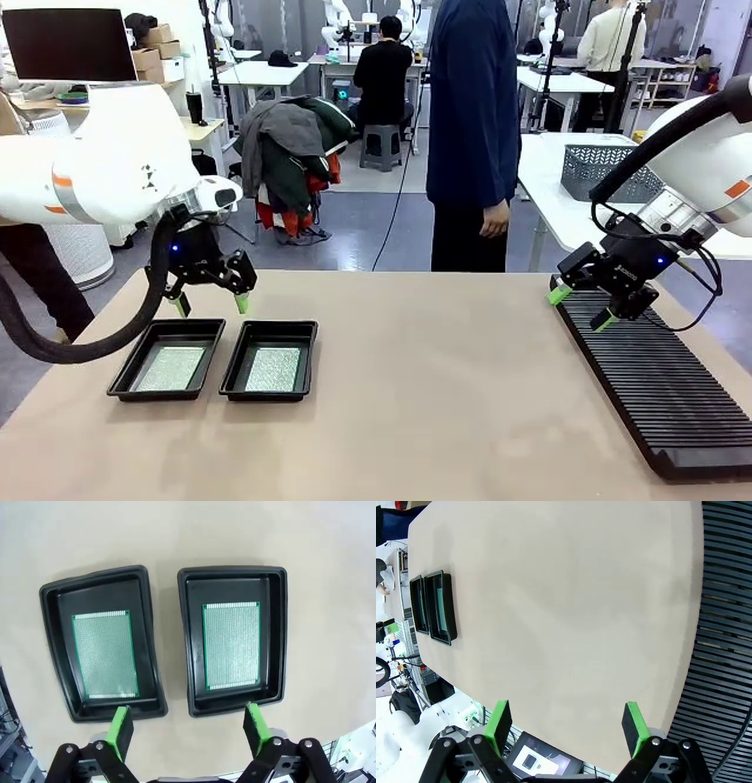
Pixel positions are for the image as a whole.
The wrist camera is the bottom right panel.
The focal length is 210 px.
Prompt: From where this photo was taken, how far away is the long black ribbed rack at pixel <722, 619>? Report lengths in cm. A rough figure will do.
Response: roughly 16 cm

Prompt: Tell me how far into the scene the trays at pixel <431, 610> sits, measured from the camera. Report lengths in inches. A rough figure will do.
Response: roughly 20 in

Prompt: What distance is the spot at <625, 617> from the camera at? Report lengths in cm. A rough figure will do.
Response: roughly 24 cm

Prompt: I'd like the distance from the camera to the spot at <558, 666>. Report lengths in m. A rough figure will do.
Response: roughly 0.33 m

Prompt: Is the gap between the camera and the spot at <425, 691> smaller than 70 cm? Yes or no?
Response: no

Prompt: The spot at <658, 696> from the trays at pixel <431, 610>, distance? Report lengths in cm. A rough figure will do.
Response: roughly 60 cm

